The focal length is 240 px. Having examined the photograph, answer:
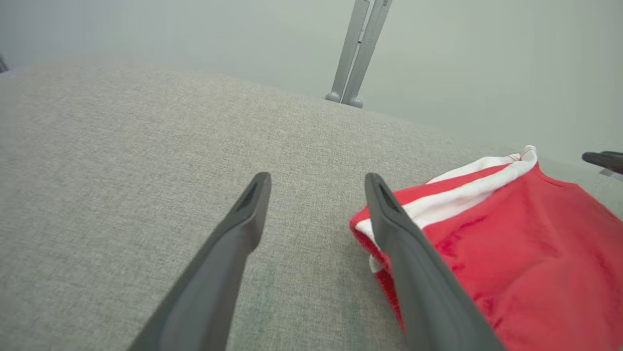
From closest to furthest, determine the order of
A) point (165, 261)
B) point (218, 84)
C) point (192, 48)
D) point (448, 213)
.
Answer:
point (165, 261) → point (448, 213) → point (218, 84) → point (192, 48)

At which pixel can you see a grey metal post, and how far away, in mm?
(366, 57), 589 mm

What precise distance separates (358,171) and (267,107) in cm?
13.6

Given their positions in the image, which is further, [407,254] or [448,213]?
[448,213]

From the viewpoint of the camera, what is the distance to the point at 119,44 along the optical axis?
23.92 inches

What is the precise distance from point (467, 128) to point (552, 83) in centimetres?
22.0

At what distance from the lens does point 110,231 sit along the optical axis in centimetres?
14.5

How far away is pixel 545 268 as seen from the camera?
0.18m

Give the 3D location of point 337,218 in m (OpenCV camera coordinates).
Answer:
(0.020, 0.039, 0.183)

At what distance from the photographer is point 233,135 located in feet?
0.75

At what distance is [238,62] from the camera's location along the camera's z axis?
0.62 metres

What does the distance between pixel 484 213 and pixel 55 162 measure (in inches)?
14.15

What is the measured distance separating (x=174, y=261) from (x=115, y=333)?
1.64 inches

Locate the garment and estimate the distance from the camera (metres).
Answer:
[525,244], 0.201 metres

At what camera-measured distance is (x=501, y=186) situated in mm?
235

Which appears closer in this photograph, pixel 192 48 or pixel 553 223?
pixel 553 223

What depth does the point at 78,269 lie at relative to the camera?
5.00 inches

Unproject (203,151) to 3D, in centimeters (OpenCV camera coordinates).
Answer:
(-9.5, -1.4, 20.8)

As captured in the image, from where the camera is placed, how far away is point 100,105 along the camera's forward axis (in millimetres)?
229
